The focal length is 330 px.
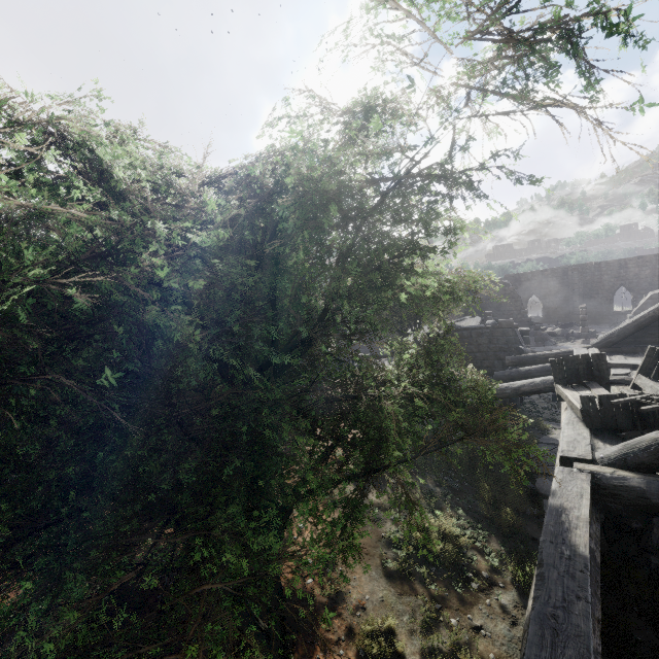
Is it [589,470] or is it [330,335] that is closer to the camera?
[330,335]

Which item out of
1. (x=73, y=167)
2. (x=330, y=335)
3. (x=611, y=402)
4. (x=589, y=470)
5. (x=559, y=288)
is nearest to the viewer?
(x=330, y=335)

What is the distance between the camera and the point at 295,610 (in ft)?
18.2

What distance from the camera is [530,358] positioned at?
12750 mm

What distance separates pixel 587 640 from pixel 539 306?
246 ft

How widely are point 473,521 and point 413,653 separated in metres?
3.35

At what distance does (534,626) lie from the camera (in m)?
2.49

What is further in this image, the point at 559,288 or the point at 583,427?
the point at 559,288

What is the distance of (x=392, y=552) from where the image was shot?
22.2 ft

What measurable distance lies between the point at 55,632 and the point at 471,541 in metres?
7.83

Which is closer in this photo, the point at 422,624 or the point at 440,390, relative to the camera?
the point at 440,390

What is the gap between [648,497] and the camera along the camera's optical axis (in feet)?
13.1

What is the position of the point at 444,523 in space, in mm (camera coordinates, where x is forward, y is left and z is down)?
(7270, -2533, 4282)

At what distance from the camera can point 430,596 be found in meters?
5.97

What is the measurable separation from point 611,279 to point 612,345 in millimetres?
33665

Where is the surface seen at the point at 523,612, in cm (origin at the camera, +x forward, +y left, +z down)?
(584, -344, 501)

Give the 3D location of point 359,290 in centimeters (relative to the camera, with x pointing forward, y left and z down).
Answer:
(262, -24, -31)

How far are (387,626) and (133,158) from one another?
7352 millimetres

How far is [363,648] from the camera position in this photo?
516 cm

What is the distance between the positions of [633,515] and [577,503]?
237 inches

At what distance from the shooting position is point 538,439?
37.3 ft

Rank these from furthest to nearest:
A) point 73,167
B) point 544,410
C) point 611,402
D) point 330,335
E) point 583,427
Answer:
point 544,410 > point 583,427 > point 611,402 > point 73,167 > point 330,335

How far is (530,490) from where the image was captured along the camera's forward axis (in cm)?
900
